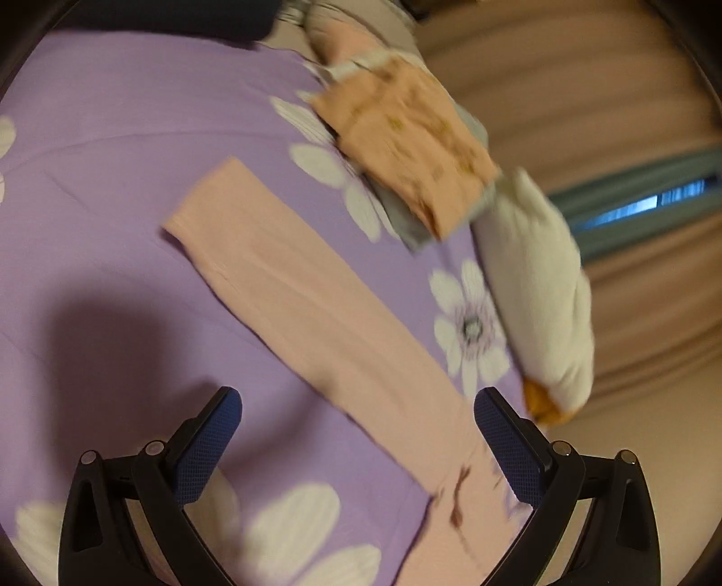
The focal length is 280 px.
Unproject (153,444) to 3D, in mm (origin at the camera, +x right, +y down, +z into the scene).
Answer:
(-64, 42, 61)

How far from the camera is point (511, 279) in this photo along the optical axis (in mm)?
419

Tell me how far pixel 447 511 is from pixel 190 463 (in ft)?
1.001

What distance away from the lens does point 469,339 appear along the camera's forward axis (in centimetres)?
43.3

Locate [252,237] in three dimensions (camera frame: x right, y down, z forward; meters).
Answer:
(-0.068, -0.045, 0.161)

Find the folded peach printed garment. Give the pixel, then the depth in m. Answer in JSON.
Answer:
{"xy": [408, 148], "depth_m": 0.299}

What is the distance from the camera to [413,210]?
32.8cm

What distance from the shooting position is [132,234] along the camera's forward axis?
0.330 ft

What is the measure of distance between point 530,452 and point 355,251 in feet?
0.733

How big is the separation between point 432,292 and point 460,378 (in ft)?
0.436

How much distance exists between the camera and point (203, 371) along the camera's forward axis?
0.118 metres

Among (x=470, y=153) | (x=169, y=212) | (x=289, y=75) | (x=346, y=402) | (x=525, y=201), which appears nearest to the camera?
(x=169, y=212)

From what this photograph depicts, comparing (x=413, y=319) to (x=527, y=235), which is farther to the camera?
(x=527, y=235)

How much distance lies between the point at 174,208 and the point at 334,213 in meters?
0.151

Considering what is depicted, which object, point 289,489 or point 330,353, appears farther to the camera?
point 330,353

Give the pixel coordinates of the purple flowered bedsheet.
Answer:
(113,180)

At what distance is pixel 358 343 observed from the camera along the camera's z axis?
215 mm

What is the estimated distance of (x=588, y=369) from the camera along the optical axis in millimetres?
417

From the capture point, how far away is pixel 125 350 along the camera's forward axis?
0.088m
